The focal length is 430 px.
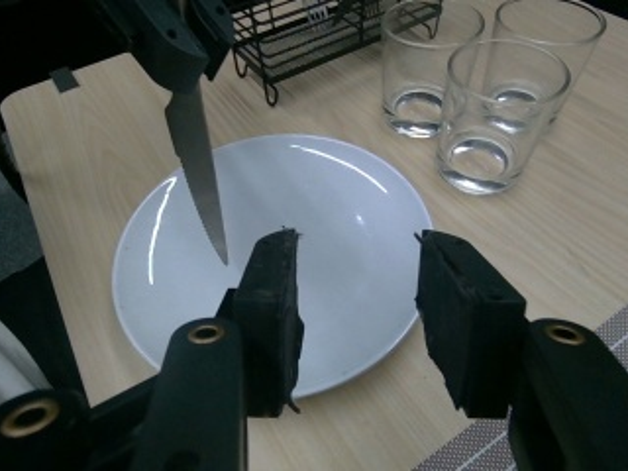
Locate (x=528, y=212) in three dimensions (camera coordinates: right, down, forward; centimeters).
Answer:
(15.3, -1.6, 30.0)

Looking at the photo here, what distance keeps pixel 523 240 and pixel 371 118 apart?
16.6 centimetres

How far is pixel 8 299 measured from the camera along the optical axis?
0.352m

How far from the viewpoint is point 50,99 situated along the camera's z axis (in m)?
0.430

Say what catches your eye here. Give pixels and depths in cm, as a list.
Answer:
- white plate (348, 185): 31.3 cm

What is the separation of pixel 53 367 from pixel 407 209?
0.272 m

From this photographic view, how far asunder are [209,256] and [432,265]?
22.3 centimetres

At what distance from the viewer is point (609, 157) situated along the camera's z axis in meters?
0.327

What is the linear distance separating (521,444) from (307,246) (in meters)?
0.227

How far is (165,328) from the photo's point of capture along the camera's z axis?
24.8 centimetres

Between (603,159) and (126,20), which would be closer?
(126,20)

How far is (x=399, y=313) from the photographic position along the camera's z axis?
24.0cm

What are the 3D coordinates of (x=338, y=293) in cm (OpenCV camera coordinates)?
(1.6, 3.6, 26.7)

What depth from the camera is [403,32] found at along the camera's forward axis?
0.341 meters

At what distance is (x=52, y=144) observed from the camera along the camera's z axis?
38.6 cm

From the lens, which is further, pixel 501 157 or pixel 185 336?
pixel 501 157

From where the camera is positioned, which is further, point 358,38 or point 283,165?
point 358,38

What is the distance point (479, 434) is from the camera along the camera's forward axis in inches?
8.49
